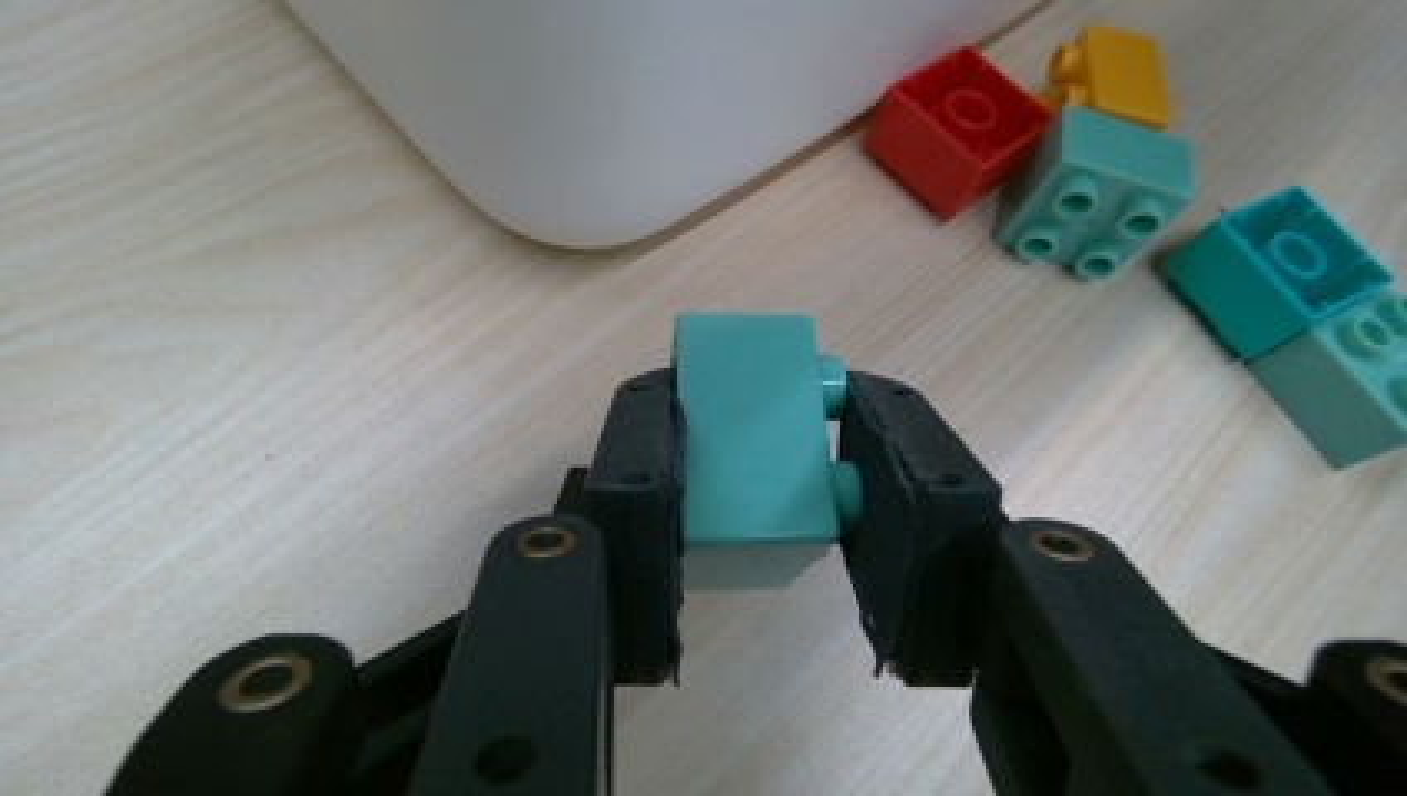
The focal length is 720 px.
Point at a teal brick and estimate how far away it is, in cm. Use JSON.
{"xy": [1096, 194], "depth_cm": 16.3}
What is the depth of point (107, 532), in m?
0.128
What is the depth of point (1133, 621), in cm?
5.5
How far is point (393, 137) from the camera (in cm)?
17.7
